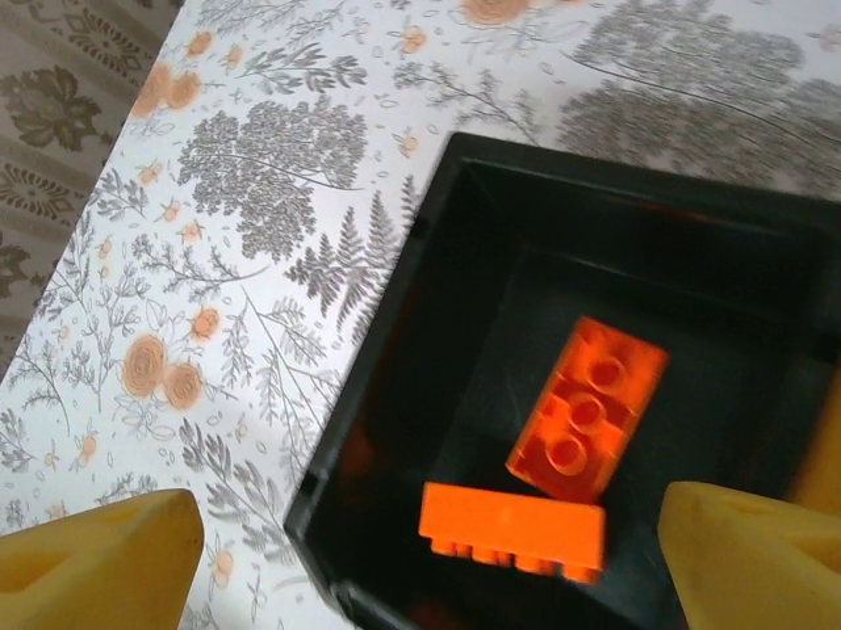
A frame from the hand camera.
**Is the gripper's aim off the black bin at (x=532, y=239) by no more than 22 mm? Answer yes or no.**
No.

**fingertips to the black bin, forward component along the gripper's axis only?**
140 mm.

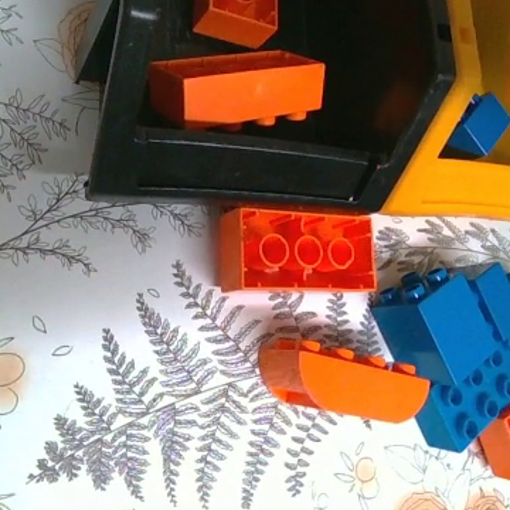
**fingertips to the blue brick at (x=456, y=411), forward component along the gripper's axis only?**
110 mm.

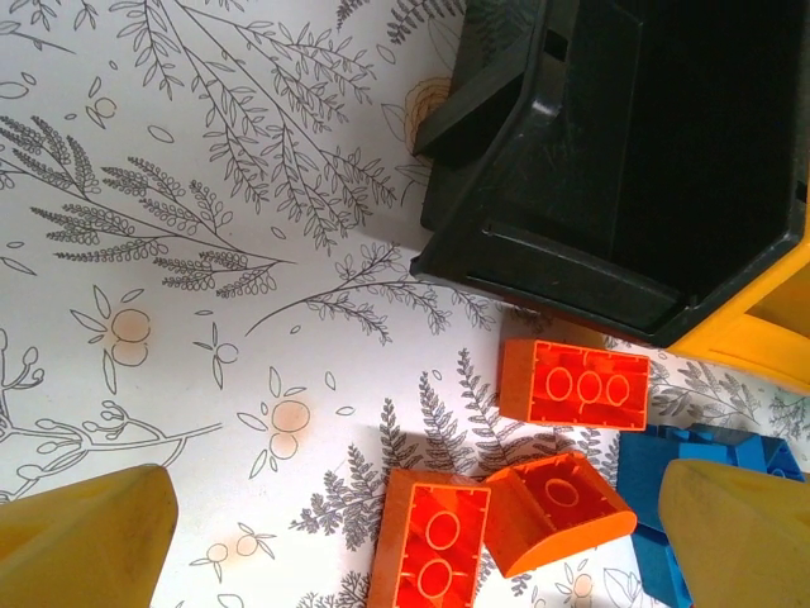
**fingertips to the blue lego at (x=646, y=452), forward component along the gripper's axis only?**
101 mm.

